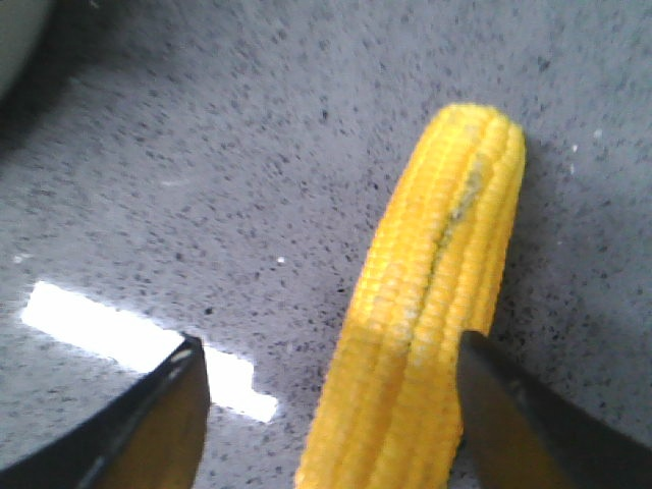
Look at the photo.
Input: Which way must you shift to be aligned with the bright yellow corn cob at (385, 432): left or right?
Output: right
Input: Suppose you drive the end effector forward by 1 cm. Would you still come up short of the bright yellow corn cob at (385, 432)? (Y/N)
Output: Y
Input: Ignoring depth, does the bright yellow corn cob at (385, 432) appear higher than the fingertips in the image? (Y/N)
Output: N
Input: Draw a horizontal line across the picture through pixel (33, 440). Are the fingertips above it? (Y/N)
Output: Y
